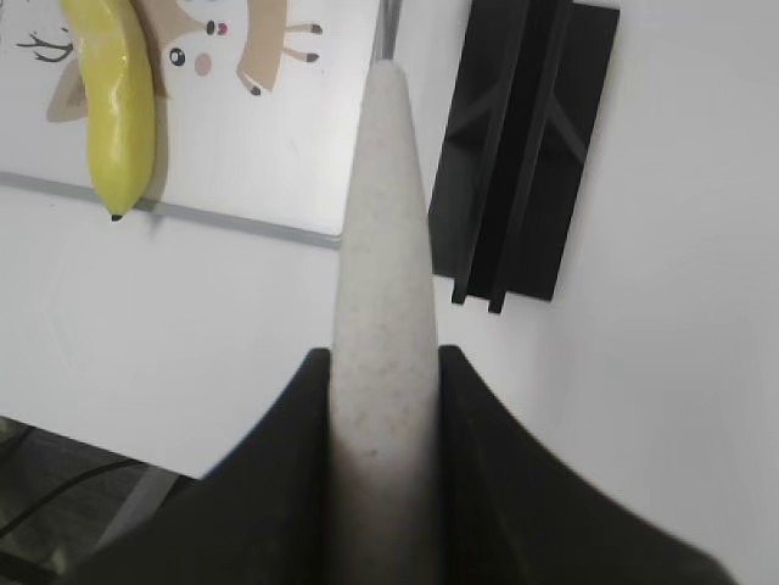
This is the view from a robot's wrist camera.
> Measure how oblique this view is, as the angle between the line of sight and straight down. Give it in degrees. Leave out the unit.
13
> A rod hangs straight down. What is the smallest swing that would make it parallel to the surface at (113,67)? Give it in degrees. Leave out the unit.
79
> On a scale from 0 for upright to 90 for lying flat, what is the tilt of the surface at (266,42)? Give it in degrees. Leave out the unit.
90
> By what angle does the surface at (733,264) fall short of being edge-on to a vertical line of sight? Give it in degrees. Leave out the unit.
90
